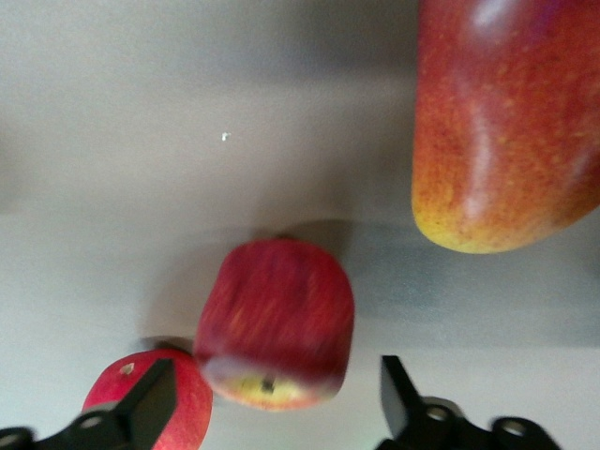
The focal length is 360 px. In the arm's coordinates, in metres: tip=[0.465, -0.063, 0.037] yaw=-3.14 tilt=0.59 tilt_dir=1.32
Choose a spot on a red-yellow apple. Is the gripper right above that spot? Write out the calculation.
Red-yellow apple: pixel (277, 324)
Where the gripper would land: (296, 294)
Gap right in the picture: about 0.004 m
Gap up in the picture: about 0.048 m, ignoring height (the point only appears below the landing spot because of the viewpoint)
Picture right, in the arm's axes = (cos(yaw), sin(yaw)) = (cos(-3.14), sin(-3.14)) = (-1.000, -0.002)
Picture up, in the arm's axes = (-sin(yaw), cos(yaw)) = (0.002, -1.000)
Move = gap right * picture right + gap up * picture up = 0.004 * (-1.000, -0.002) + 0.048 * (0.002, -1.000) = (-0.004, -0.048) m
New position = tip + move = (0.465, -0.063) + (-0.004, -0.048) = (0.461, -0.111) m
Distance to move = sqrt((-0.004)^2 + (-0.048)^2) = 0.048 m
Lined up (within 0.02 m)? 0.048 >= 0.02, so no
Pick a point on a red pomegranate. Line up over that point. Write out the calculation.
Red pomegranate: pixel (192, 412)
Where the gripper would land: (296, 294)
Gap right in the picture: about -0.061 m
Gap up in the picture: about -0.075 m
Picture right, in the arm's axes = (cos(yaw), sin(yaw)) = (cos(-3.14), sin(-3.14)) = (-1.000, -0.002)
Picture up, in the arm's axes = (-sin(yaw), cos(yaw)) = (0.002, -1.000)
Move = gap right * picture right + gap up * picture up = -0.061 * (-1.000, -0.002) + (-0.075) * (0.002, -1.000) = (0.061, 0.075) m
New position = tip + move = (0.465, -0.063) + (0.061, 0.075) = (0.526, 0.012) m
Distance to move = sqrt(0.061^2 + 0.075^2) = 0.097 m
Lined up before the move (within 0.02 m)? 0.097 >= 0.02, so no
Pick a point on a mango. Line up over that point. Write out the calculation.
Mango: pixel (506, 121)
Where the gripper would land: (296, 294)
Gap right in the picture: about 0.059 m
Gap up in the picture: about 0.119 m
Picture right, in the arm's axes = (cos(yaw), sin(yaw)) = (cos(-3.14), sin(-3.14)) = (-1.000, -0.002)
Picture up, in the arm's axes = (-sin(yaw), cos(yaw)) = (0.002, -1.000)
Move = gap right * picture right + gap up * picture up = 0.059 * (-1.000, -0.002) + 0.119 * (0.002, -1.000) = (-0.059, -0.119) m
New position = tip + move = (0.465, -0.063) + (-0.059, -0.119) = (0.406, -0.182) m
Distance to move = sqrt((-0.059)^2 + (-0.119)^2) = 0.133 m
Lined up before the move (within 0.02 m)? 0.133 >= 0.02, so no
